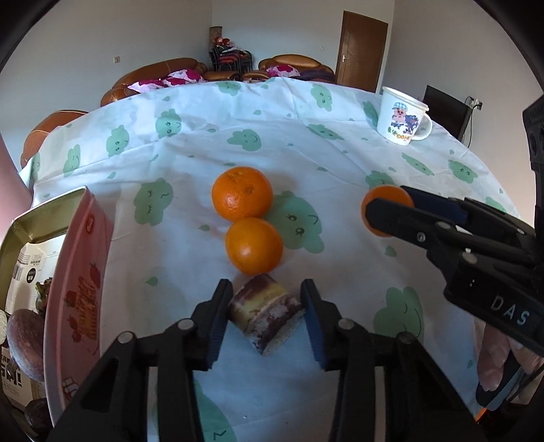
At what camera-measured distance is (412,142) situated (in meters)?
0.323

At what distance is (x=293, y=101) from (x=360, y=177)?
211mm

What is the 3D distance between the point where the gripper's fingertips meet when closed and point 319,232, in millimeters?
61

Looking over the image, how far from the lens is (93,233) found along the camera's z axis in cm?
11.8

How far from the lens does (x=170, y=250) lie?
0.139 meters

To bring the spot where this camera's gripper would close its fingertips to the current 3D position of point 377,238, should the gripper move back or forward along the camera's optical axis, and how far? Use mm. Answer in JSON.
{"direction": "forward", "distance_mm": 28}

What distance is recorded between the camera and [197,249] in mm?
141

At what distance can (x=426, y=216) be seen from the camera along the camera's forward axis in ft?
0.257

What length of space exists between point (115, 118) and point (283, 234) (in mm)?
348

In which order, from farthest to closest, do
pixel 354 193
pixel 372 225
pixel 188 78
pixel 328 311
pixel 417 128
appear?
pixel 188 78 → pixel 417 128 → pixel 354 193 → pixel 372 225 → pixel 328 311

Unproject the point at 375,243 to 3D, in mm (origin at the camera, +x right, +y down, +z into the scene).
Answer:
(89, 9, 154)

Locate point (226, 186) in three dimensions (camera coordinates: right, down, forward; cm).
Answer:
(-2.8, -3.2, 14.3)

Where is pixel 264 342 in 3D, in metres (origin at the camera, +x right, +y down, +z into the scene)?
(-0.001, 0.050, 0.085)

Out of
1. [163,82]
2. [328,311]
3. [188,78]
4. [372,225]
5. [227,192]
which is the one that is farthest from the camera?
[188,78]

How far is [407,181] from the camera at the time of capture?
0.220m

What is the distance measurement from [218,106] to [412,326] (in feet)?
1.230

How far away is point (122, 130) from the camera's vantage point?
25.2 centimetres

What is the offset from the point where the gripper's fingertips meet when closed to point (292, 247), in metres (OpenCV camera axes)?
(0.019, -0.024, 0.019)

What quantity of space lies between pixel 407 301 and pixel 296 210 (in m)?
0.117

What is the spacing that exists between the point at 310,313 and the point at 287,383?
4.4cm

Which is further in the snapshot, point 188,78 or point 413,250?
point 188,78

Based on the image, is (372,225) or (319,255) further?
(319,255)

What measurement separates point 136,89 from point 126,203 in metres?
2.454

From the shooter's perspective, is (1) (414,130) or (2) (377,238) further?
(1) (414,130)

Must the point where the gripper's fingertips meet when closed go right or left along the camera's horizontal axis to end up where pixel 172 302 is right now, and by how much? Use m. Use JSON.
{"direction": "left", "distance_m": 0.059}

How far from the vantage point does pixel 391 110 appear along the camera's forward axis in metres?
0.274

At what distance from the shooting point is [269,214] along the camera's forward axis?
0.553 feet
